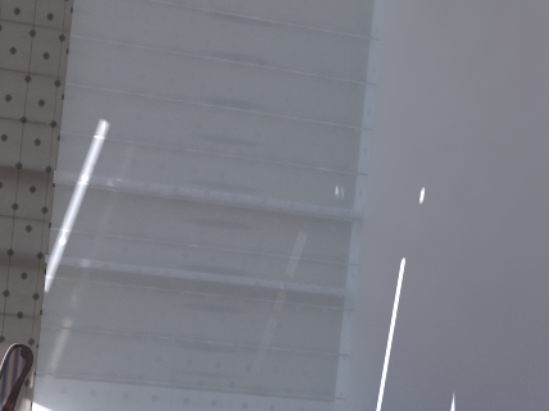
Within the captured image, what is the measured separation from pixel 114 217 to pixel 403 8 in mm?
3799

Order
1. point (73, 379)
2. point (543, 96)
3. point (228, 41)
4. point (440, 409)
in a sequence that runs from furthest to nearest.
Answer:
point (228, 41)
point (73, 379)
point (440, 409)
point (543, 96)

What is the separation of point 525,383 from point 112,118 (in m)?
5.07

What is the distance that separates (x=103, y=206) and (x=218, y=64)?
1.98m

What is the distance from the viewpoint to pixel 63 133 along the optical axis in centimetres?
1168

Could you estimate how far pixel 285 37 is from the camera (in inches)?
496

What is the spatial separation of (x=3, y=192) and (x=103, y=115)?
131 centimetres

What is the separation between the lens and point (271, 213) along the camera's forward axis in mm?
12398

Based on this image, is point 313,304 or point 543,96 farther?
point 313,304

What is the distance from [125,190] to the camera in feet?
38.9

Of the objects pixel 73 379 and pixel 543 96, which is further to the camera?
pixel 73 379

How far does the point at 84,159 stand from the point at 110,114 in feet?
1.81

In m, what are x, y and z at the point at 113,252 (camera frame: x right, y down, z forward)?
(-1.67, 0.49, 11.76)

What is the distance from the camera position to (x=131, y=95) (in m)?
12.0

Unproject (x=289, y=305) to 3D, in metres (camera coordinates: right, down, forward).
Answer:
(0.16, 1.09, 12.39)

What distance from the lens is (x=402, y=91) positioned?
1230 centimetres

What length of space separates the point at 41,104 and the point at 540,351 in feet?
18.6

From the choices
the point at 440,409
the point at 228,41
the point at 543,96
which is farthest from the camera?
the point at 228,41

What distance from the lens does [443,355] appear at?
1065cm

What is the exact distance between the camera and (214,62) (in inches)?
484

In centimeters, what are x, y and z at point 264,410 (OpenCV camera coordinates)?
(-10, 221, 1220)

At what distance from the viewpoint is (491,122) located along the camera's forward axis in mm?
10459
